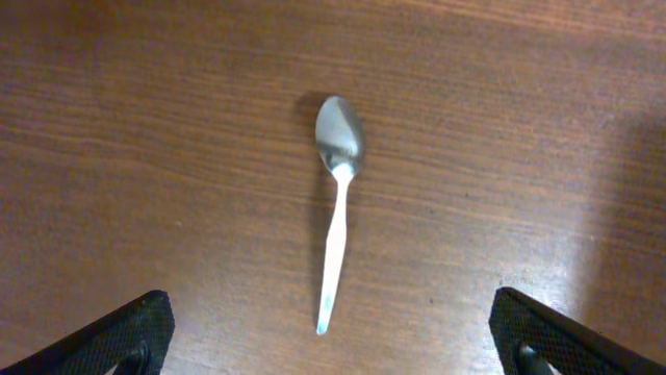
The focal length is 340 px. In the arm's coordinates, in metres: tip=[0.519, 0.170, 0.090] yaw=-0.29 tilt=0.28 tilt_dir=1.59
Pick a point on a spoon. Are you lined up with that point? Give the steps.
Spoon: pixel (340, 139)
Going straight down, the gripper lands at: (346, 221)
Gap right in the picture: about -0.004 m
Gap up in the picture: about 0.044 m
Picture right, in the arm's axes = (cos(yaw), sin(yaw)) = (cos(-0.29), sin(-0.29)) = (0.958, -0.286)
Picture up, in the arm's axes = (-sin(yaw), cos(yaw)) = (0.286, 0.958)
Move = gap right * picture right + gap up * picture up = -0.004 * (0.958, -0.286) + 0.044 * (0.286, 0.958) = (0.009, 0.043) m
New position = tip + move = (0.519, 0.170) + (0.009, 0.043) = (0.528, 0.213) m
Length of the move = sqrt(0.009^2 + 0.043^2) = 0.044 m
Lined up (within 0.02 m)? 0.044 >= 0.02, so no
